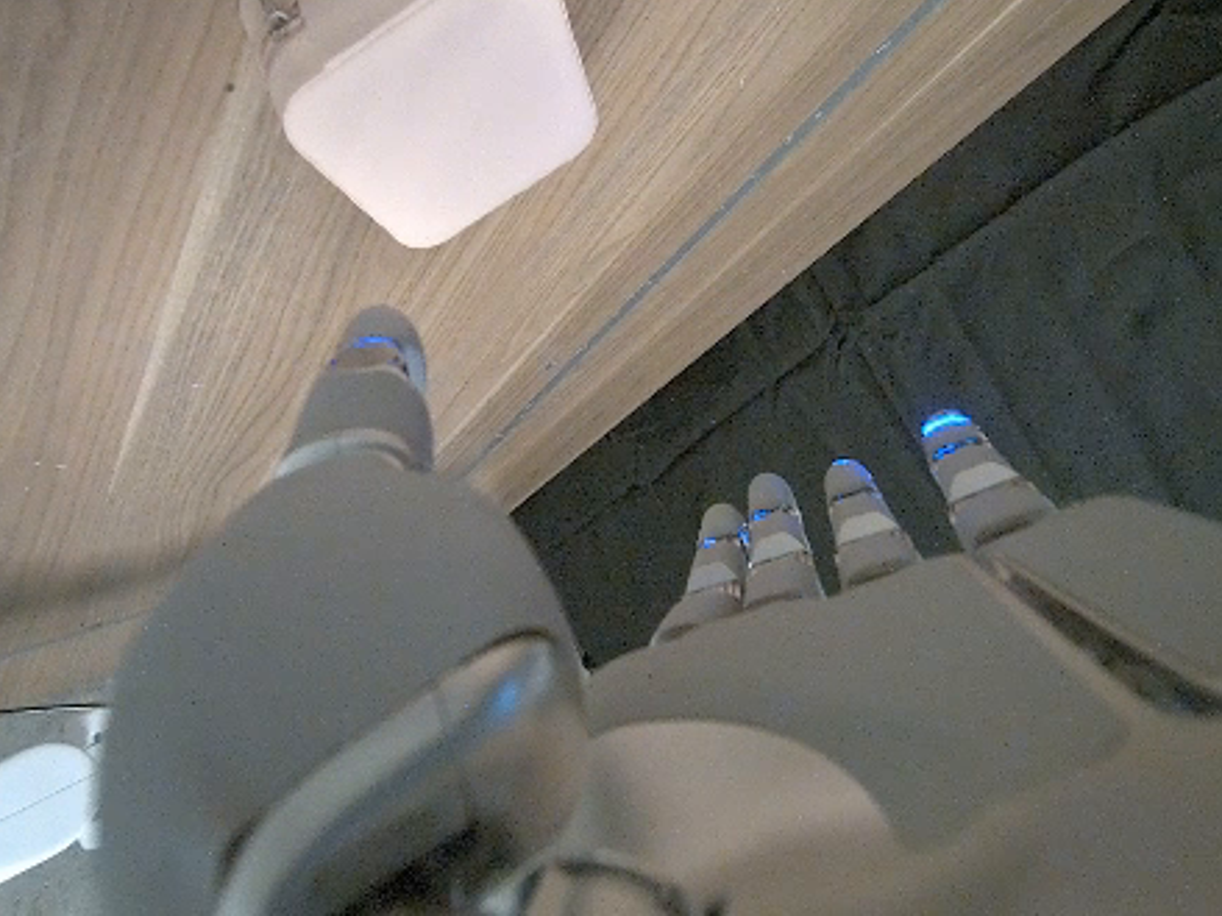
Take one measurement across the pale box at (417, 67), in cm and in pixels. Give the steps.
Physical size ≈ 10.0 cm
Edge pixels: (276, 110), (569, 23)
Size in the image = √((569 - 276)² + (110 - 23)²) = 306 px
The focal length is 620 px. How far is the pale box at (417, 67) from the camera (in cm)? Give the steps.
Depth = focal length · physical size / size in the image = 620 · 10.0 / 306 = 20.3 cm
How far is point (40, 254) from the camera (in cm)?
24.5
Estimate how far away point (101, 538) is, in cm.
45.2
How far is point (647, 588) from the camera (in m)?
1.070
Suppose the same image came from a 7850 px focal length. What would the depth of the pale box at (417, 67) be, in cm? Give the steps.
Depth = focal length · physical size / size in the image = 7850 · 10.0 / 306 = 256.5 cm
